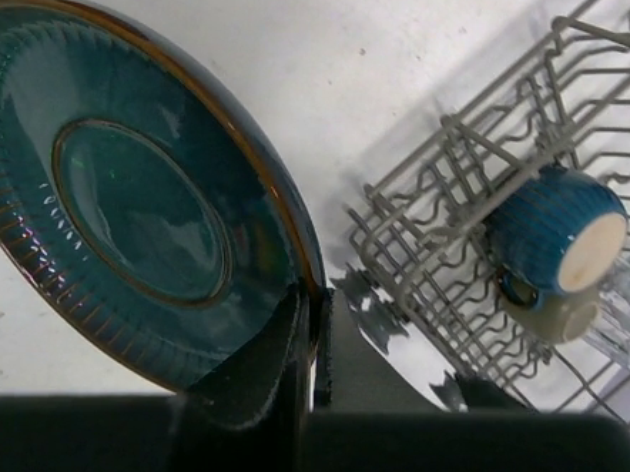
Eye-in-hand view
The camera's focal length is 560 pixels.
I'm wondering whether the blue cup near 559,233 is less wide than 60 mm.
no
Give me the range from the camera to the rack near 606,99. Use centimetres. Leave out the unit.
36.3
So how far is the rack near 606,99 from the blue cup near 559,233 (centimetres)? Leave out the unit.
9.6
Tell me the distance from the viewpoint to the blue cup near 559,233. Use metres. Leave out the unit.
0.348
